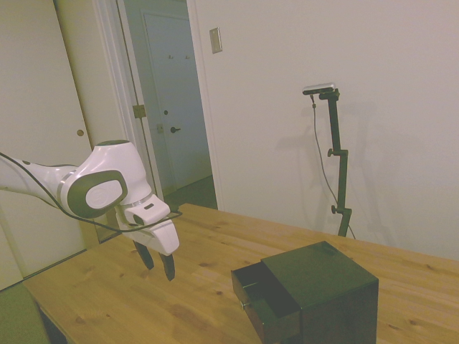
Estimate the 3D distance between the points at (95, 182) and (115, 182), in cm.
3.9
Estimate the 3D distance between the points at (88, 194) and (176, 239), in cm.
20.4
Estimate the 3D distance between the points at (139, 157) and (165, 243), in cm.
19.1
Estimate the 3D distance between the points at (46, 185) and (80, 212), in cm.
11.7
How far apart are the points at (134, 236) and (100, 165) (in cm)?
21.7
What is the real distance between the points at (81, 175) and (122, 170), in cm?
7.7
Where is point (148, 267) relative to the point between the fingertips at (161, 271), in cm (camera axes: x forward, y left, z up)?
1.9, 3.6, 0.4
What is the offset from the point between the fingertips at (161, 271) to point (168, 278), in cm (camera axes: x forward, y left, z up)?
-4.0, -2.9, -0.1
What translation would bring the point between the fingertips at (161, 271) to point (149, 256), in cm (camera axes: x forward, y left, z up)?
1.8, 3.4, 3.4
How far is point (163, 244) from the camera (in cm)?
58.6
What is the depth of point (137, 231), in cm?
65.5
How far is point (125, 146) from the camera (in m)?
0.57
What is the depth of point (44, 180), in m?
0.56
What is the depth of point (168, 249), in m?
0.59
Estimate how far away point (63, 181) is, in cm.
52.4
